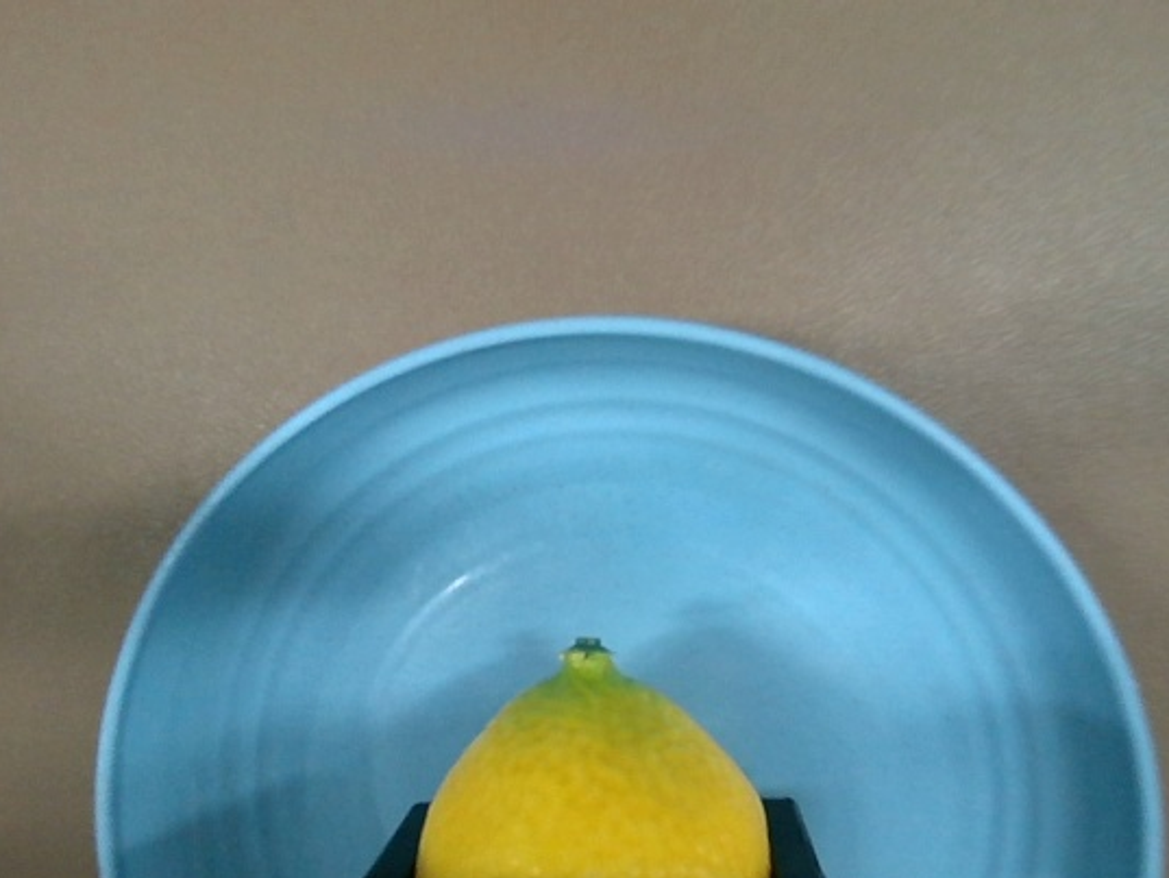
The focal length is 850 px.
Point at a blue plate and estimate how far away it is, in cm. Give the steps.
Position in the image: (789, 554)
Edges: (132, 627), (1126, 664)
Size in the image = sqrt((1126 - 132)^2 + (664 - 627)^2) = 995 px
Real size ≈ 17.8 cm
Depth = focal length * real size / size in the image = 850 * 17.8 / 995 = 15.2 cm
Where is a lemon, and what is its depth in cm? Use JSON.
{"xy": [595, 876], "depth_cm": 11.5}
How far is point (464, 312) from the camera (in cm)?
17.1
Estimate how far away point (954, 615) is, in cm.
15.7
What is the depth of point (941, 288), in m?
0.164
